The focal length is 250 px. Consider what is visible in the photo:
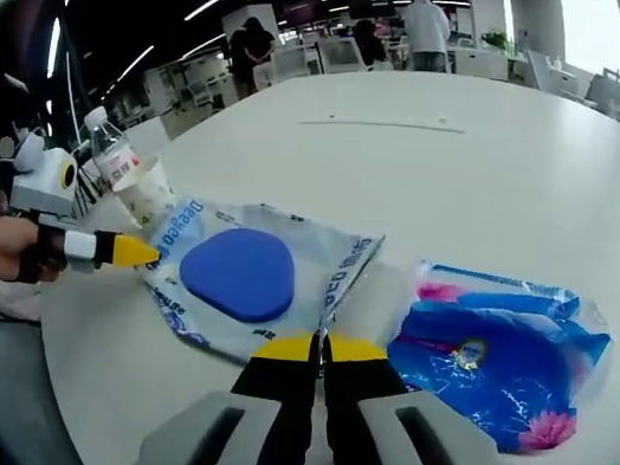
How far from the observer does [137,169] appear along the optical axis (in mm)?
246

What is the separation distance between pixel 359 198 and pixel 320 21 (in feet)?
11.566

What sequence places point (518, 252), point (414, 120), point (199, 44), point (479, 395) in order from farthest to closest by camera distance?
1. point (199, 44)
2. point (414, 120)
3. point (518, 252)
4. point (479, 395)

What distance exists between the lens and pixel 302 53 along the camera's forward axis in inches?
88.10

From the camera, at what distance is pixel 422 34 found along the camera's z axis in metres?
1.646

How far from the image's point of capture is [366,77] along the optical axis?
703mm

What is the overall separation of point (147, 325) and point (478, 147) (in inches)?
16.29

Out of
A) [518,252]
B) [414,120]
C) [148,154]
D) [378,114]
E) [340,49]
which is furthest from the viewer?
[340,49]

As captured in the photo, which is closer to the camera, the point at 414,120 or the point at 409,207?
the point at 409,207

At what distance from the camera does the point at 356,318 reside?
14.5 cm

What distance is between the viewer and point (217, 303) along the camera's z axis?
0.541ft

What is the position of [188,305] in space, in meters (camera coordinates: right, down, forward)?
(-0.093, 0.057, 0.171)

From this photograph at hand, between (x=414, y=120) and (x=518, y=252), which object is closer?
(x=518, y=252)

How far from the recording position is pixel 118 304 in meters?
0.194

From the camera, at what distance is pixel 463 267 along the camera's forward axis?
149 mm

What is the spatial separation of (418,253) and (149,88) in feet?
18.994

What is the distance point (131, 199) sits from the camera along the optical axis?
0.209m

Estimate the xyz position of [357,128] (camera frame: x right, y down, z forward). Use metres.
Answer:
(0.074, -0.161, 0.360)

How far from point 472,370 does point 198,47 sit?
594.3cm

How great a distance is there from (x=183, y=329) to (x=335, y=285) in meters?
0.113

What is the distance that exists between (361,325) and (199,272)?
131 millimetres

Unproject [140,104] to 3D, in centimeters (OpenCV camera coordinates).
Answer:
(-352.8, -258.4, 377.8)

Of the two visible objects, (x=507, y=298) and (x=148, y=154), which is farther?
(x=148, y=154)
